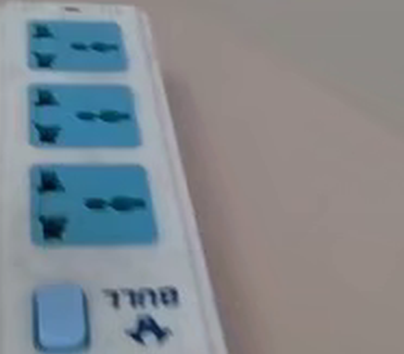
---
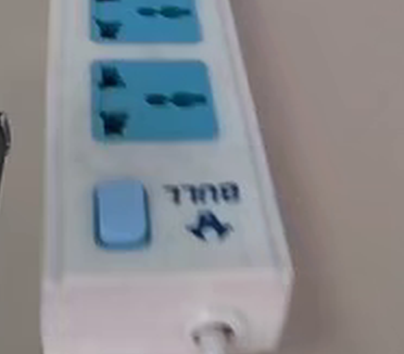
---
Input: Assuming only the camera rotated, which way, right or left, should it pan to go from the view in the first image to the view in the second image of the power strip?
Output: Left
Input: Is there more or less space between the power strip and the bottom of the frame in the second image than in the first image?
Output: More
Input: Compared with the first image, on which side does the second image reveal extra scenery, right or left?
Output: Left
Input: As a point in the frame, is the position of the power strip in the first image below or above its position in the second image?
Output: Below
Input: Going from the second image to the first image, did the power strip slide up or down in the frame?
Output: Down
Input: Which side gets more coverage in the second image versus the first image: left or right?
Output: Left
